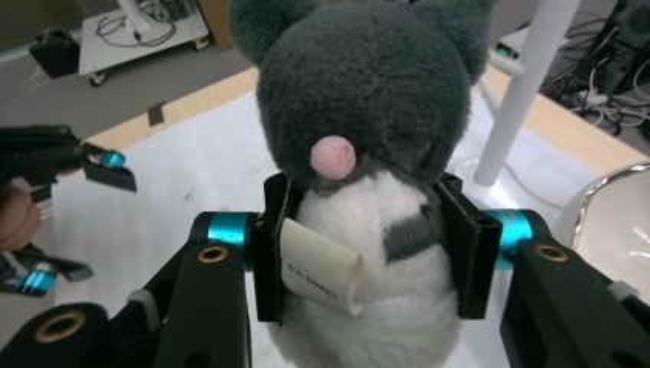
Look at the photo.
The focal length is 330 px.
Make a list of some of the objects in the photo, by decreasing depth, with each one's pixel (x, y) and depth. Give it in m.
- white wheeled cart: [134, 31]; 1.766 m
- black electronic device: [621, 49]; 1.131 m
- white pole stand: [551, 20]; 0.189 m

